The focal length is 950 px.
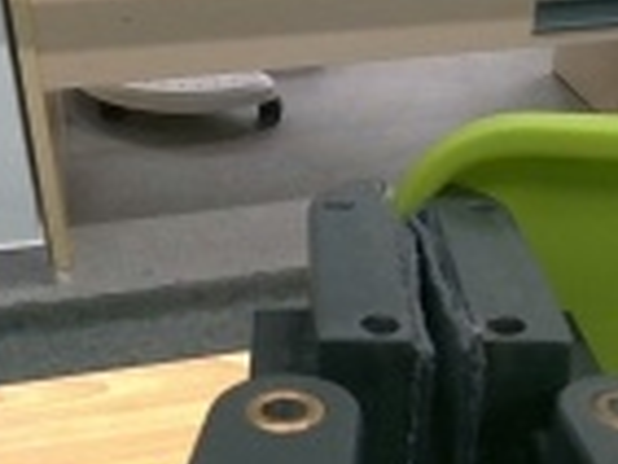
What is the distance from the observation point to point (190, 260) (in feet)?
5.368

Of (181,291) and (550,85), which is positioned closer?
(181,291)

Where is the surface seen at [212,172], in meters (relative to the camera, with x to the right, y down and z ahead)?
(-0.189, -0.117, 1.866)

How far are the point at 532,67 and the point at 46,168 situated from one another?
127.8 cm

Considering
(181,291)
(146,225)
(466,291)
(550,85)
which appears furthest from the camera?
(550,85)

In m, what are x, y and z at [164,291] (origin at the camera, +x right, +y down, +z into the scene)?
(-0.237, 0.096, 1.563)

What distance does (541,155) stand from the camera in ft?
0.371

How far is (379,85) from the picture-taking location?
217.9 centimetres

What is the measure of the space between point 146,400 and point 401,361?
405 mm

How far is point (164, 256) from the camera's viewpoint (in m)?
1.643

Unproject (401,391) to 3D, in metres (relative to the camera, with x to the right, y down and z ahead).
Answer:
(0.008, 0.014, 0.083)

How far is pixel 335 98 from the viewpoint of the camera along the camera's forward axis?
212.3cm

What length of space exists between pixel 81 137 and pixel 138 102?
155 mm

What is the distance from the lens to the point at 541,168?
0.114 metres

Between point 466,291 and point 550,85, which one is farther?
point 550,85

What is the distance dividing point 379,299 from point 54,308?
150.0 centimetres

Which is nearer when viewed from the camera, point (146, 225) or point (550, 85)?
point (146, 225)

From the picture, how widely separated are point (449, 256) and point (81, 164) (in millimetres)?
1865

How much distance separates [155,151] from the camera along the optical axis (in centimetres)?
192.7

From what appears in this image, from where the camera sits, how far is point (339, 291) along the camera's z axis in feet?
0.294

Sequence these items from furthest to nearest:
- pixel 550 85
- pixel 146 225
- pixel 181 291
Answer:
pixel 550 85 → pixel 146 225 → pixel 181 291

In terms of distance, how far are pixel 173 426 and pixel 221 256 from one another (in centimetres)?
119.3

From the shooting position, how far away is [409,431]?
0.084 m
